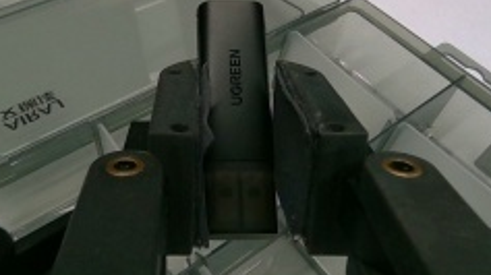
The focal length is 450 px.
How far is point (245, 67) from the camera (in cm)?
10.1
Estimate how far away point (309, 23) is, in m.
0.21
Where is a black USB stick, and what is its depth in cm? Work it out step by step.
Position in the image: (239, 180)
Edge pixels: (230, 0), (242, 233)
Size in the image = sqrt((242 - 230)^2 + (233 - 0)^2) = 233 px
Actual size: about 5.3 cm
Distance = focal length * actual size / size in the image = 450 * 5.3 / 233 = 10.2 cm
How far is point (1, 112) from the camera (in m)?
0.20
